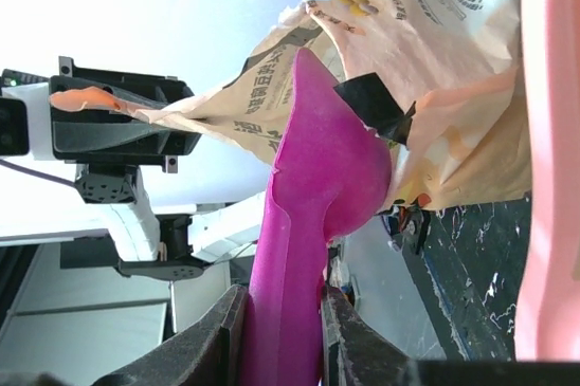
Since the scoop at (331, 172) won't move, the bag at (428, 34) must go to the left in the image to meet it.
Along the image's vertical axis, the bag at (428, 34) is displaced from the scoop at (331, 172) in this direction: up.
